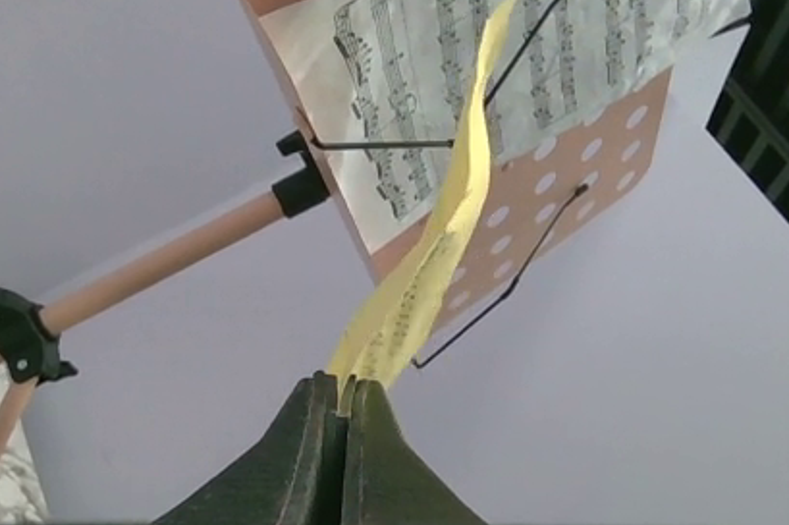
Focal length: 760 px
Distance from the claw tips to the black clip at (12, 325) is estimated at 37 centimeters.
